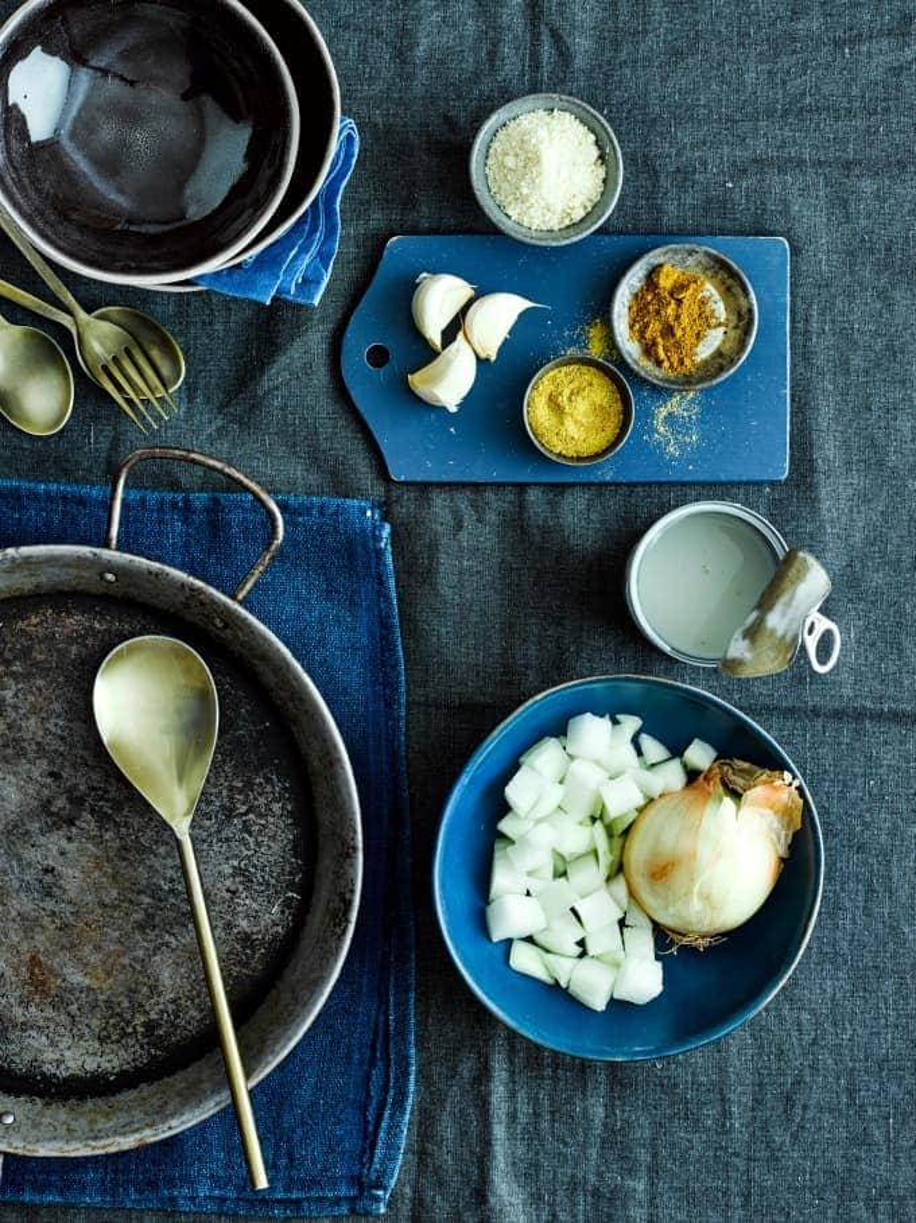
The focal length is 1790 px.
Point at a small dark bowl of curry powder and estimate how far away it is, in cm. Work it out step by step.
Pixel: (683, 317)
Endpoints: (637, 259), (729, 375)
Size in the image = √((729 - 637)² + (375 - 259)²) = 148 px
Physical size ≈ 7.1 cm
Depth = focal length · physical size / size in the image = 1790 · 7.1 / 148 = 85.9 cm
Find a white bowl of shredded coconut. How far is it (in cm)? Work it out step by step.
Pixel: (546, 169)
Endpoints: (493, 112), (600, 224)
Size in the image = √((600 - 493)² + (224 - 112)²) = 155 px
Physical size ≈ 7.3 cm
Depth = focal length · physical size / size in the image = 1790 · 7.3 / 155 = 84.3 cm
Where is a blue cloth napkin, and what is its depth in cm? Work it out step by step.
Pixel: (298, 243)
Endpoints: (255, 301), (358, 136)
Size in the image = √((358 - 255)² + (301 - 136)²) = 195 px
Physical size ≈ 9.1 cm
Depth = focal length · physical size / size in the image = 1790 · 9.1 / 195 = 83.5 cm
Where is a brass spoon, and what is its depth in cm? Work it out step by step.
Pixel: (174, 779)
Endpoints: (142, 637), (259, 1187)
Size in the image = √((259 - 142)² + (1187 - 637)²) = 562 px
Physical size ≈ 25.5 cm
Depth = focal length · physical size / size in the image = 1790 · 25.5 / 562 = 81.2 cm
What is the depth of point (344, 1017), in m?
0.854
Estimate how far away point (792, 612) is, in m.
0.804
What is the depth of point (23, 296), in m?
0.844
